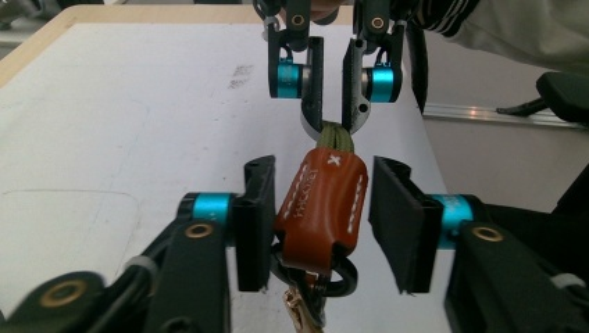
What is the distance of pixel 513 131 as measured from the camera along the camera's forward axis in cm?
101.9

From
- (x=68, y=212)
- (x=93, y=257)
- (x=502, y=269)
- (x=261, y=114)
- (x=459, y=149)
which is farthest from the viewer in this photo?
(x=459, y=149)

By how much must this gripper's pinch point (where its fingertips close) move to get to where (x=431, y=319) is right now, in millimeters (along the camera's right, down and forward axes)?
(81, 94, 85)

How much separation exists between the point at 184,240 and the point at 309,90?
8.4cm

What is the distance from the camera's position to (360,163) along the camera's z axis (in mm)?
101

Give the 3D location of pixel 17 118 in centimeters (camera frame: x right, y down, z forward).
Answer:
(-30.9, -5.4, 33.3)

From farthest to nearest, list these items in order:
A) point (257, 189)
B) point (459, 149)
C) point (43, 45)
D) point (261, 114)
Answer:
point (459, 149) > point (43, 45) > point (261, 114) > point (257, 189)

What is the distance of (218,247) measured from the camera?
6.1 cm

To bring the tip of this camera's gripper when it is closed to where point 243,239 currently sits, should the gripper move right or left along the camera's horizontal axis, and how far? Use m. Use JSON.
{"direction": "left", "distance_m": 0.022}

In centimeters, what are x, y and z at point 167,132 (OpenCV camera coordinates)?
(-13.4, -3.6, 31.7)

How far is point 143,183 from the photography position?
0.898ft

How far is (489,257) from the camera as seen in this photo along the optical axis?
5.9 cm

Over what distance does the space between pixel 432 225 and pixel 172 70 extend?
1.303ft

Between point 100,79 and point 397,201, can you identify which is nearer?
point 397,201

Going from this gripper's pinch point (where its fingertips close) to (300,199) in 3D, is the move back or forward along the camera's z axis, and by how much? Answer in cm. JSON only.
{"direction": "back", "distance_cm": 1.8}

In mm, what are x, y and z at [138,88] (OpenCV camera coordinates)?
(-191, -96, 367)

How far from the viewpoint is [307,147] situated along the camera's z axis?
0.983ft

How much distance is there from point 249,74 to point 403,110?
0.193 metres

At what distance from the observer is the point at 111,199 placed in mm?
264

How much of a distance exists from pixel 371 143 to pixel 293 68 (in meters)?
0.191

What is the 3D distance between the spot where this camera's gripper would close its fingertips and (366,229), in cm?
14.4

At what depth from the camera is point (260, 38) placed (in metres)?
0.443

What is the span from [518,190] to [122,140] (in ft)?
3.286

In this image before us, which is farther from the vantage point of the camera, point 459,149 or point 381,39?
point 459,149

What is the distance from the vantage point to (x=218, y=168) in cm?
28.5

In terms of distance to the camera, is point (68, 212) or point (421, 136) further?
point (421, 136)
